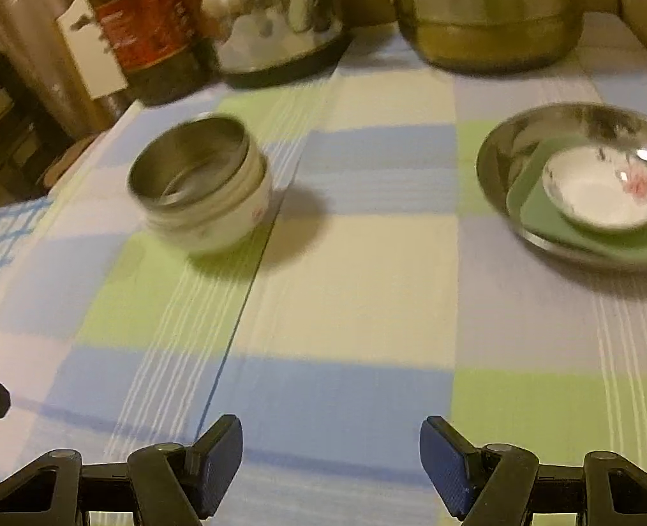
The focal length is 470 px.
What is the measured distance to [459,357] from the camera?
0.296 m

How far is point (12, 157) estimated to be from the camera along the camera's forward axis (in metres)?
1.985

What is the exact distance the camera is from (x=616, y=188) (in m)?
0.349

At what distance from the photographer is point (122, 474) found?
7.9cm

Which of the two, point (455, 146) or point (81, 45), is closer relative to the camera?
point (455, 146)

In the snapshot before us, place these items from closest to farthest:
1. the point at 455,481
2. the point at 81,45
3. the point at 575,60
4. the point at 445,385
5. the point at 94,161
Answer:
the point at 455,481 < the point at 445,385 < the point at 575,60 < the point at 94,161 < the point at 81,45

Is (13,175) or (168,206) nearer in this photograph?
(168,206)

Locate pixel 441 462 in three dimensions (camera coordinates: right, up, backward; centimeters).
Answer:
(2.7, -4.6, -10.1)

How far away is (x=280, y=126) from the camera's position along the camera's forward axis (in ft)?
1.899

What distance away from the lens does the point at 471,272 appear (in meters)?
0.340

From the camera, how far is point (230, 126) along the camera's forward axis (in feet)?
1.355

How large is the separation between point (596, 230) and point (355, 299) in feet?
0.646

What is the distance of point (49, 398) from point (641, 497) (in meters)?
0.442

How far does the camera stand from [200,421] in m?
0.319

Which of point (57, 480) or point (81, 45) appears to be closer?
point (57, 480)

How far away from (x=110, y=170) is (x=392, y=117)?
0.402 metres

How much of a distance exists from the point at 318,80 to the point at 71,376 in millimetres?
499

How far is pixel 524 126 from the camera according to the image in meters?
0.401

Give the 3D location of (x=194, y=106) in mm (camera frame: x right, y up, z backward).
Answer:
(-202, 249, -705)

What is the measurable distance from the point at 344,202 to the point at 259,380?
0.187 m

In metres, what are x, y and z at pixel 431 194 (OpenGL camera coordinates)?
(0.095, 0.062, -0.414)

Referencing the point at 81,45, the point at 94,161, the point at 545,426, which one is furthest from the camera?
the point at 81,45

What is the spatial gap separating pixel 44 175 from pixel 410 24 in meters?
2.155
